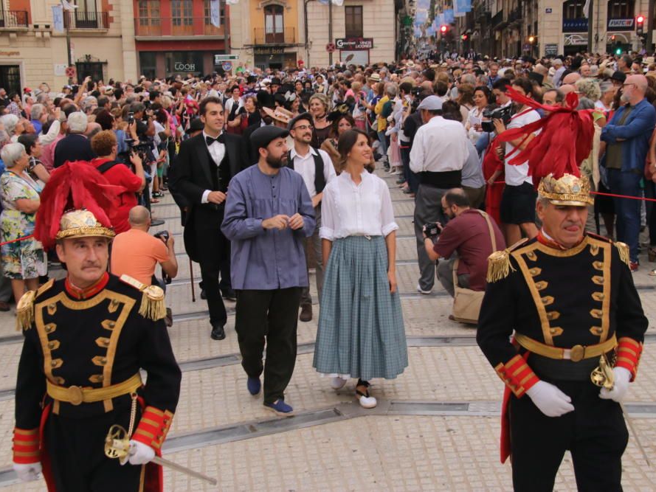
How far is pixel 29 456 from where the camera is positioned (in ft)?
11.6

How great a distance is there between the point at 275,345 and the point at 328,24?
2262 inches

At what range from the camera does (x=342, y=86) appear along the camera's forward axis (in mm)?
24418

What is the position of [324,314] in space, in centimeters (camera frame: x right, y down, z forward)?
(-3, 49, 602)

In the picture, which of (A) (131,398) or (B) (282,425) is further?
(B) (282,425)

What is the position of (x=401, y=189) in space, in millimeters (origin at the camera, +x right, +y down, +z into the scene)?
(1354, -1029, 15423)

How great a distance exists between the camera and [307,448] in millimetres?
5449

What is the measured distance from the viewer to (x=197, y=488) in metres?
4.99

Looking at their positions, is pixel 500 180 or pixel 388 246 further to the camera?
pixel 500 180

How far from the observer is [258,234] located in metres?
5.88

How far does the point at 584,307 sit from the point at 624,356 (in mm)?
284

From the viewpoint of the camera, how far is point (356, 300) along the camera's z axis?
5.98m

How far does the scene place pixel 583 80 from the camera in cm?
1052

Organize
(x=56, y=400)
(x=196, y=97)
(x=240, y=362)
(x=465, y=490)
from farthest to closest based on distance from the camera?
(x=196, y=97) → (x=240, y=362) → (x=465, y=490) → (x=56, y=400)

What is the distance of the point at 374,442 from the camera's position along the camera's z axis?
18.0 ft

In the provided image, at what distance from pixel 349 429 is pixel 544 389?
2467 mm

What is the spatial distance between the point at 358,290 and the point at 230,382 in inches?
56.9

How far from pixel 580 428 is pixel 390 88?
13264 millimetres

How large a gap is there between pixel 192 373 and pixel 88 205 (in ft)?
11.6

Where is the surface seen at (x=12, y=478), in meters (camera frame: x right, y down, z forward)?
(-1.95, 1.43, 5.22)

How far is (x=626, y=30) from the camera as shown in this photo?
176 feet

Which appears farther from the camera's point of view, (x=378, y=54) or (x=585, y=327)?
(x=378, y=54)

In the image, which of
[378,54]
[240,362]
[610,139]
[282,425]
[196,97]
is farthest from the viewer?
[378,54]
